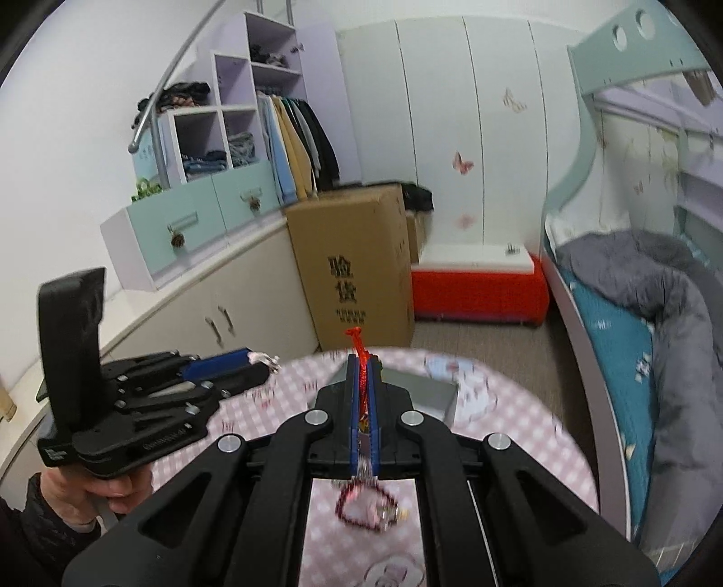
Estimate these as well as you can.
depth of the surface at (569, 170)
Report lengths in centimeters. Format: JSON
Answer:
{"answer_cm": 116.1}
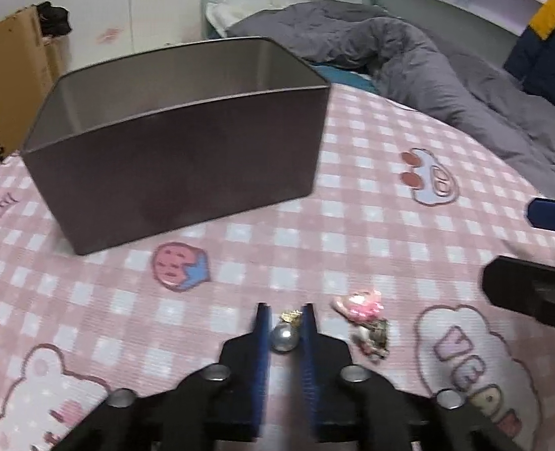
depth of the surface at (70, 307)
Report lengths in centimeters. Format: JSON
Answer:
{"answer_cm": 12.3}
